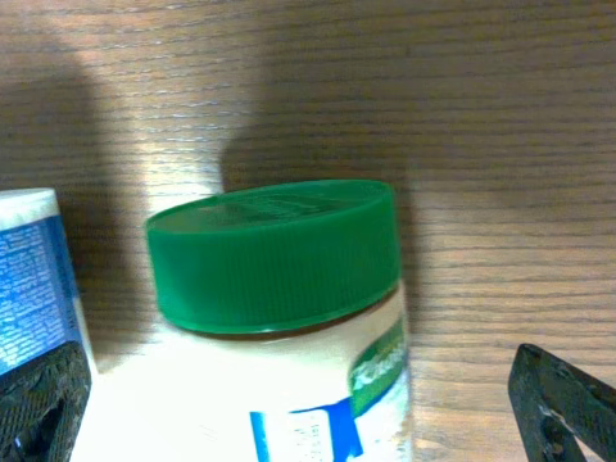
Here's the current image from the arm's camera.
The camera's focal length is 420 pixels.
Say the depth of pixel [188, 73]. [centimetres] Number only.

13.6

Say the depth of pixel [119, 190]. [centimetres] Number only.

14.8

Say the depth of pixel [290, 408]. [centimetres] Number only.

9.8

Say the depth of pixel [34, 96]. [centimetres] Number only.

14.1

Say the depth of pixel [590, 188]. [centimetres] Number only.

13.7

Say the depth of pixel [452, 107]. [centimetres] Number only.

13.4

